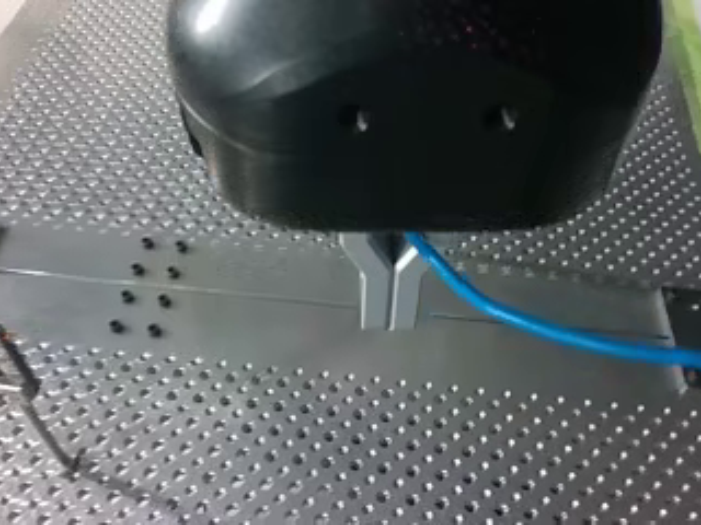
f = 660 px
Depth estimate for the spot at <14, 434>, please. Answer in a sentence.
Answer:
Looking through the camera, the spot at <14, 434> is about 46.9 centimeters away.
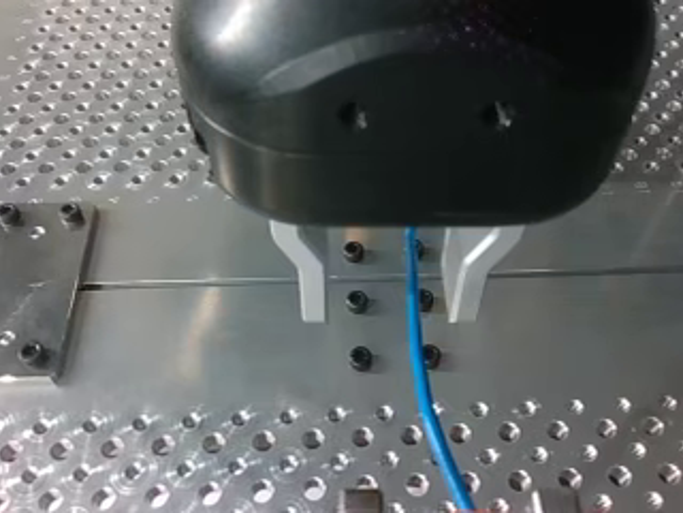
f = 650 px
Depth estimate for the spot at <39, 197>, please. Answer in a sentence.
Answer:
Looking through the camera, the spot at <39, 197> is about 34.1 centimeters away.
